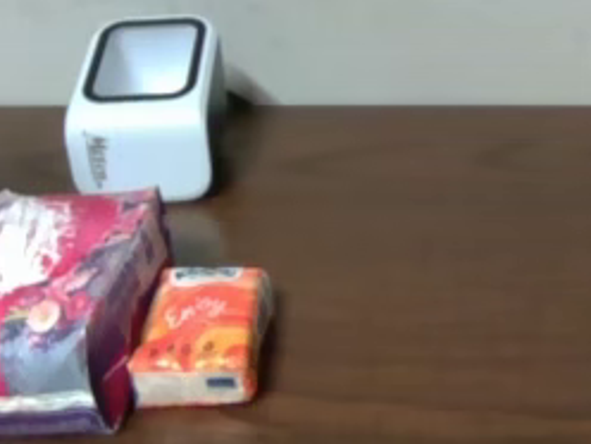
Question: Give me the depth of the spot at pixel column 58, row 146. A rough figure will do.
Answer: It's roughly 603 mm from the lens.

Question: So how far away from us is the spot at pixel column 444, row 101 in this picture? A rough figure will do.
Answer: The depth is 599 mm.

Question: How far back from the lens is the spot at pixel column 48, row 282? A rough figure will do.
Answer: Roughly 340 mm from the viewpoint.

Question: Out of the spot at pixel column 287, row 235 and the spot at pixel column 346, row 378, which is closer in?
Answer: That would be the spot at pixel column 346, row 378.

Question: Please identify which of the spot at pixel column 451, row 385 and the spot at pixel column 551, row 216 is nearest the camera.
Answer: The spot at pixel column 451, row 385 is nearer.

